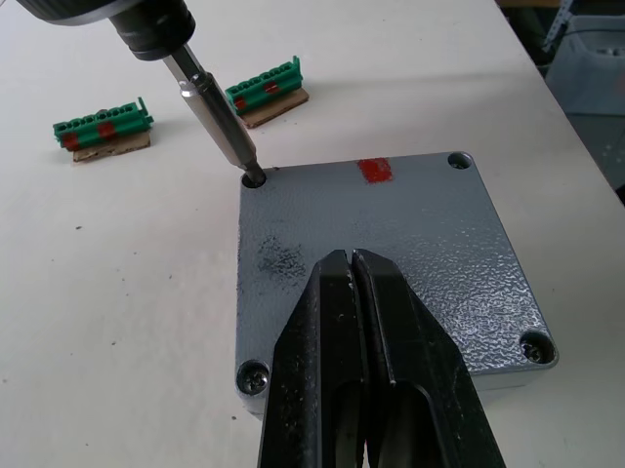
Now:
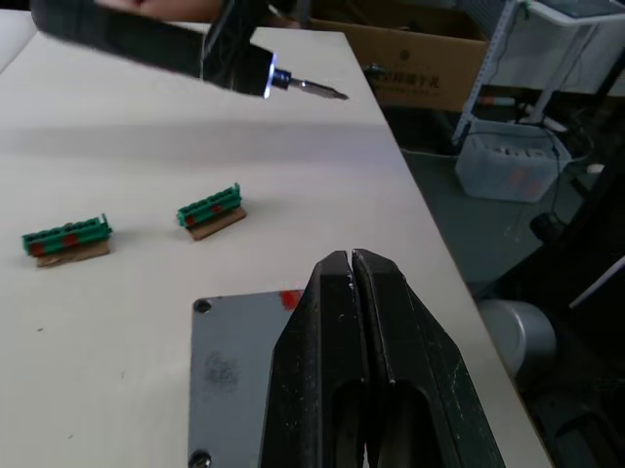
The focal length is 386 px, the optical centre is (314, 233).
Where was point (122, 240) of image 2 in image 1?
[165, 130]
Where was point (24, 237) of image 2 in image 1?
[56, 126]
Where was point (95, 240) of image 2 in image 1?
[134, 130]
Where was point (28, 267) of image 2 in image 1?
[64, 163]
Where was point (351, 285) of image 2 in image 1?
on the gripper
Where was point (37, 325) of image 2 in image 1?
[75, 223]
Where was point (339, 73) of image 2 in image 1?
out of view
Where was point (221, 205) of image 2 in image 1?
[277, 84]
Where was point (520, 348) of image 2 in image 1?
out of view
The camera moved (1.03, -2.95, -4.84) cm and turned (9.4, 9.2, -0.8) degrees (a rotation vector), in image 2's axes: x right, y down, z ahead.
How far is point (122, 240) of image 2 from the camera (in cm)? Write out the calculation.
Match in image 1: (165, 130)
Lens distortion: small
Corrected for the turn = (165, 130) rotated by (-9.4, -9.2, 0.8) degrees = (96, 188)
Disparity in y = 188 - 240 = -52 px
Pixels from centre = 188 - 233 = -45 px
Depth = (focal length * move down - pixels from centre * move ahead) / disparity = (386 * (-2.95) - (-45) * (-4.84)) / (-52) = (-1138.7 - 217.8) / (-52) = -1356.5 / (-52) = 26.1 cm
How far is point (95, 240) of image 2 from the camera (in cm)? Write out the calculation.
Match in image 1: (134, 130)
Lens distortion: small
Corrected for the turn = (134, 130) rotated by (-9.4, -9.2, 0.8) degrees = (60, 186)
Disparity in y = 186 - 240 = -54 px
Pixels from centre = 186 - 233 = -47 px
Depth = (focal length * move down - pixels from centre * move ahead) / disparity = (386 * (-2.95) - (-47) * (-4.84)) / (-54) = (-1138.7 - 227.48) / (-54) = -1366.18 / (-54) = 25.3 cm
